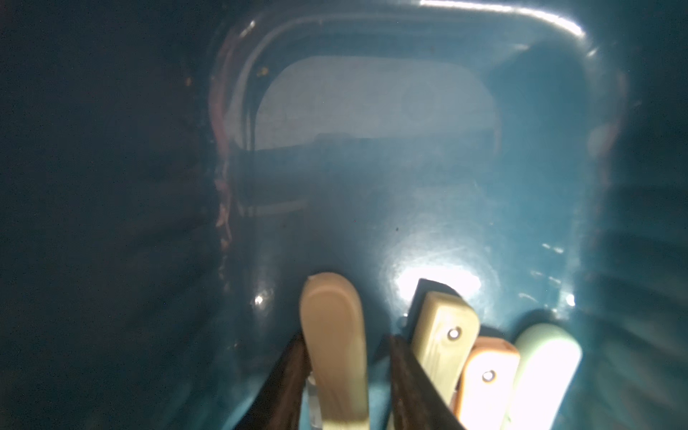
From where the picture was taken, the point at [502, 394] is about 9.1 cm away.
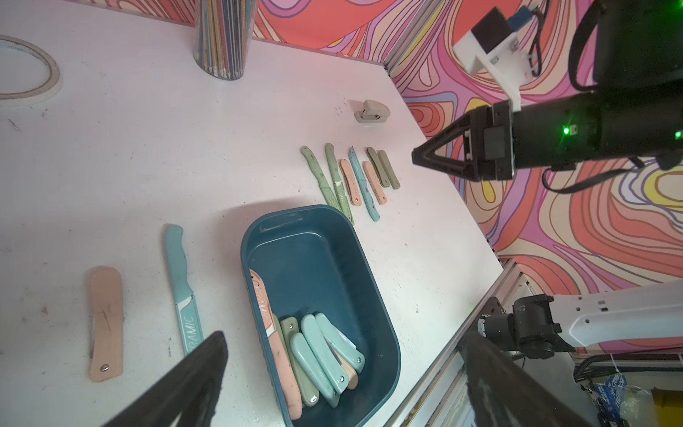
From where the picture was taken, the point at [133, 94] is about 33.5 cm away.
